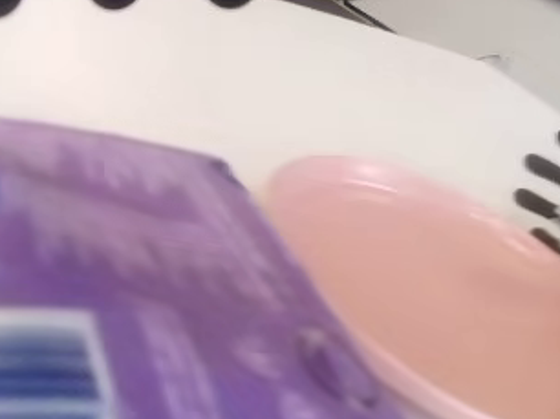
Find the real distance, not the image one, between the plate at (460, 333) and the spot at pixel (321, 253). [centimeters] 6.8 cm.
Find the real distance, not the image one, between the spot at pixel (418, 343) and the spot at pixel (383, 211). [centimeters] 9.3 cm.
Find the real distance, not the image one, between the spot at pixel (515, 271) and the spot at pixel (500, 355). [centimeters] 7.7 cm.
